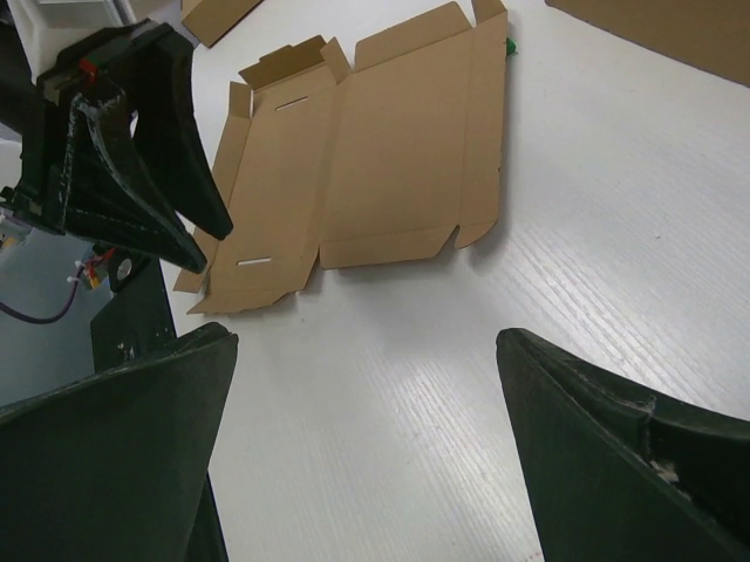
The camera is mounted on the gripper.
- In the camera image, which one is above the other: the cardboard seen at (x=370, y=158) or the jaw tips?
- The cardboard seen at (x=370, y=158)
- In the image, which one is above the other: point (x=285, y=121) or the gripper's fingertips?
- Point (x=285, y=121)
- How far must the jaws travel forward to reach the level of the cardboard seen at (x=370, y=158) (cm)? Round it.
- Approximately 27 cm
